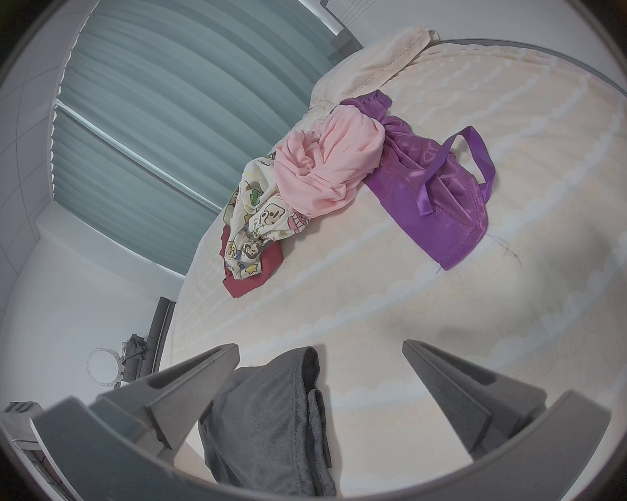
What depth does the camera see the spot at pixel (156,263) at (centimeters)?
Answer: about 215.5 cm
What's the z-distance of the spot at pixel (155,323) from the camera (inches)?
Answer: about 70.5 in
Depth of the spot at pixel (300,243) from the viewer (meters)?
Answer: about 0.295 m
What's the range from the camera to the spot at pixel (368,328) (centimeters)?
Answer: about 15.0 cm
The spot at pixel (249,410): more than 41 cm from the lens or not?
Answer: no
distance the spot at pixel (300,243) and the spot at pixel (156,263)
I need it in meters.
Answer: about 2.991 m
